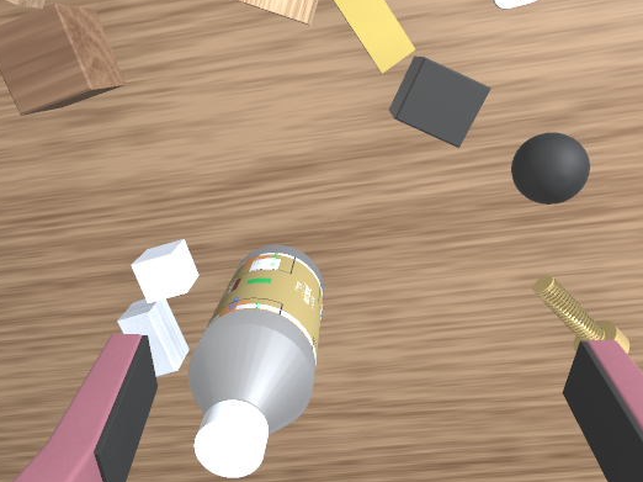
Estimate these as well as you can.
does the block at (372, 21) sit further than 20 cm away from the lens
Yes.
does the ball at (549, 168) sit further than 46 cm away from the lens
No.
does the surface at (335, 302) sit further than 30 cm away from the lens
Yes.
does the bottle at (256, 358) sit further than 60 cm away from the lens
No.
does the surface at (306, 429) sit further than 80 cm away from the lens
No.
